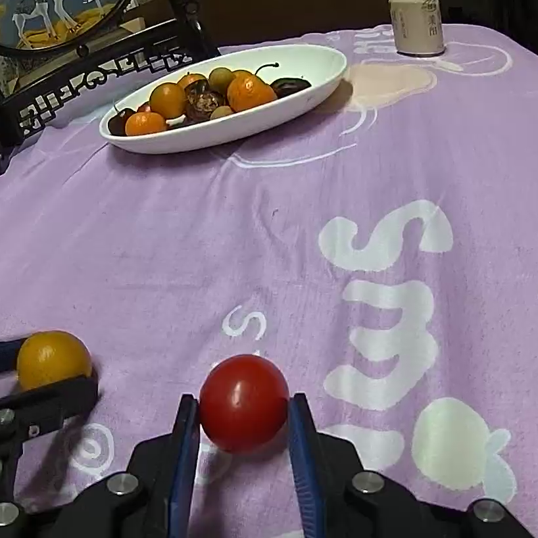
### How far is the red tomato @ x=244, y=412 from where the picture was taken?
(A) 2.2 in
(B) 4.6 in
(B)

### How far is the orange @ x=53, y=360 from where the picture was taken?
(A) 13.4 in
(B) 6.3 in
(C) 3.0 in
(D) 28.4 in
(B)

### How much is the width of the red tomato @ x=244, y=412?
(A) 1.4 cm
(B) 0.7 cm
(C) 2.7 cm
(C)

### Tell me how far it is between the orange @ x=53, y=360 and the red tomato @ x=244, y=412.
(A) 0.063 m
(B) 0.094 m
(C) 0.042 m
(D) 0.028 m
(B)

